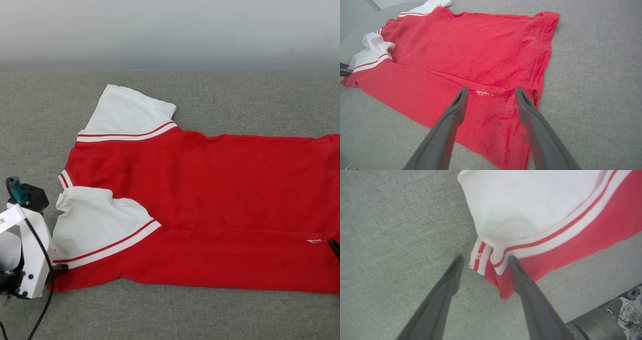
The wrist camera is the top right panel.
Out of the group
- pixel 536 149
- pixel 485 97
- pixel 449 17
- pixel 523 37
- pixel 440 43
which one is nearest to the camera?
pixel 536 149

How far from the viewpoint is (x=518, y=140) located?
125 millimetres

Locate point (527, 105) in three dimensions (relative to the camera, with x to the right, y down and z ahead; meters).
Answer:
(0.027, 0.016, 0.083)

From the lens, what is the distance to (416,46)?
0.792ft

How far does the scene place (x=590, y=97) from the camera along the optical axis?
0.442ft

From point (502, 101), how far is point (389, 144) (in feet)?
0.603

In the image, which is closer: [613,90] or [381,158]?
[613,90]

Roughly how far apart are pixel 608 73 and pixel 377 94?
1.208ft

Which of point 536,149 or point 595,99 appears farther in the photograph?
point 595,99

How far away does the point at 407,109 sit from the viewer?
0.180 m

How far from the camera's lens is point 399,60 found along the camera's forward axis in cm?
23.1

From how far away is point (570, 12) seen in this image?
0.209 meters

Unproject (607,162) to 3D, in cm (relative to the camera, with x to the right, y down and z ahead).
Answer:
(11.9, 8.0, 10.8)

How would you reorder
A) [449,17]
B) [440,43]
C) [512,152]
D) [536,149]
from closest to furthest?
[536,149] → [512,152] → [440,43] → [449,17]

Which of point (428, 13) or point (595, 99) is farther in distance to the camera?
point (428, 13)

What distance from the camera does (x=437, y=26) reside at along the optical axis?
0.879ft

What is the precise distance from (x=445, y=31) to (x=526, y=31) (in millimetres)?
171

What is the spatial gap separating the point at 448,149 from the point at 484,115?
0.264ft

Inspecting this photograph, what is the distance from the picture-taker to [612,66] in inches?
5.76

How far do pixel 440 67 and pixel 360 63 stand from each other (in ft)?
0.682

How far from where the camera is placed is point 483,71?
0.176 meters

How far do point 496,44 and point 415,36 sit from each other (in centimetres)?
19.9

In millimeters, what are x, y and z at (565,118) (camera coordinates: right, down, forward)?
(87, 41, 131)
